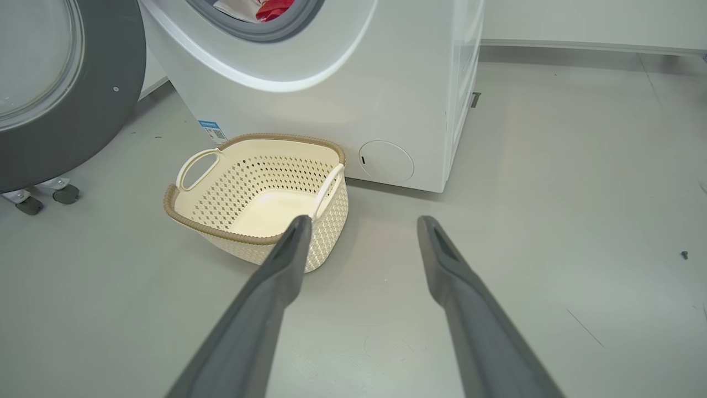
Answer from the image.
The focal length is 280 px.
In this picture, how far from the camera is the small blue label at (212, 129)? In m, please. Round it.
0.66 meters

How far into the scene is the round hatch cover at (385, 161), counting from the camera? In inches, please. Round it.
21 inches

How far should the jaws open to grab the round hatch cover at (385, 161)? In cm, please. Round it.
11 centimeters

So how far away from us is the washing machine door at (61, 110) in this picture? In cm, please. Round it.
38 centimeters

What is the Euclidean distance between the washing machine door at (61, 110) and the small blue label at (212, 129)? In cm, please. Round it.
30 centimeters

